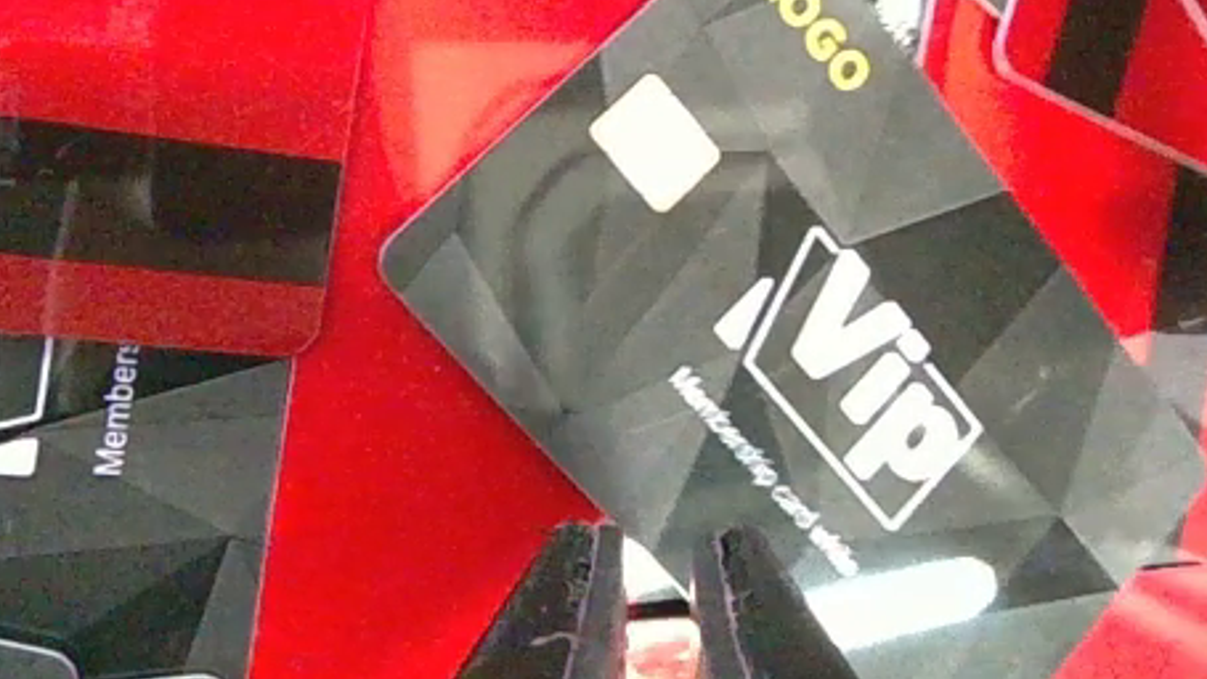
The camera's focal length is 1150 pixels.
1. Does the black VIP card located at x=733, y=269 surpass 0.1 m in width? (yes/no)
no
